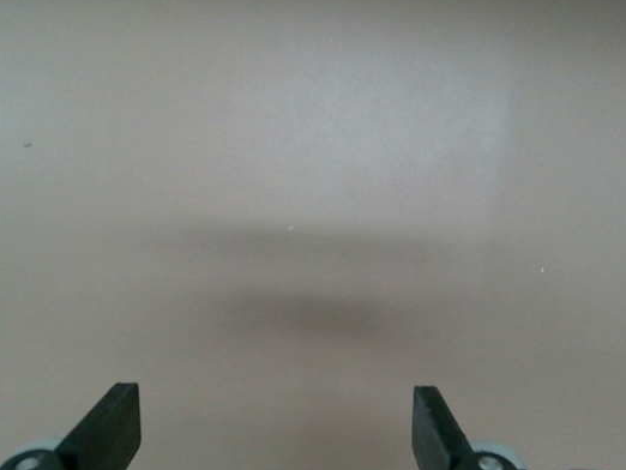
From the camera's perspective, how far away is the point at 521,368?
516 mm

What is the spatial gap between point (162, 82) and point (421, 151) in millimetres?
289

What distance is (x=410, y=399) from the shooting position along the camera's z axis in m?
0.527

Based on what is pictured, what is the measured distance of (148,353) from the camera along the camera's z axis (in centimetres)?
54.1

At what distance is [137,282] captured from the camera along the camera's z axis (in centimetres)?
53.0

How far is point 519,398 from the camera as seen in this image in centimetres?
52.1

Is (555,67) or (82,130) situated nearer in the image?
(555,67)

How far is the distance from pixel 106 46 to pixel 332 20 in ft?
0.814

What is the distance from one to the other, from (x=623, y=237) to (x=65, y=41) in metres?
0.637

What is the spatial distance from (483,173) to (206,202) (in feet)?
0.984

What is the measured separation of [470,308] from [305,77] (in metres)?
0.307

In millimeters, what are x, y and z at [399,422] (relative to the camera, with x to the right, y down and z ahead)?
(98, 212, 532)

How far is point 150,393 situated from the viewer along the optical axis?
0.547 metres

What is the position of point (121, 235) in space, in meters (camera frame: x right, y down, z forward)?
(-0.217, 0.001, 0.524)

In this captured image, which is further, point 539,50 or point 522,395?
point 522,395

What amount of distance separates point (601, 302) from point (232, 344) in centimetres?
40.7

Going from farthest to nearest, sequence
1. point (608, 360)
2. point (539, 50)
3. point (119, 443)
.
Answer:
point (608, 360) > point (539, 50) > point (119, 443)

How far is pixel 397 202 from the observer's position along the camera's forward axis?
50.0cm

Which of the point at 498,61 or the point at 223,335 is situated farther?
the point at 223,335

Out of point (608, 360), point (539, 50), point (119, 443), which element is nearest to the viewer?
point (119, 443)

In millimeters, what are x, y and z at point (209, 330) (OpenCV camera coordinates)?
(-119, 109, 533)

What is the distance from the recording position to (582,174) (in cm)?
48.4

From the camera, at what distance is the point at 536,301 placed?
1.658 feet
